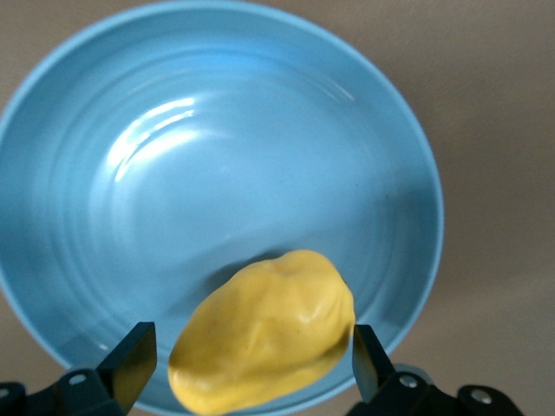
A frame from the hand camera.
How much distance separates the camera from the potato @ <264, 333>?
Answer: approximately 132 millimeters
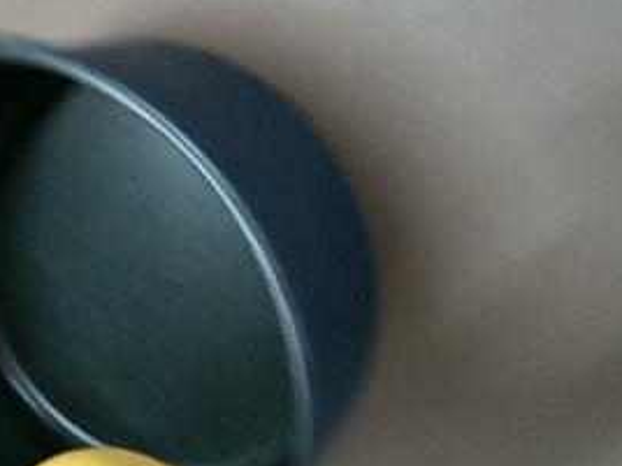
How much distance separates the camera from point <374, 427>?
Answer: approximately 289 millimeters
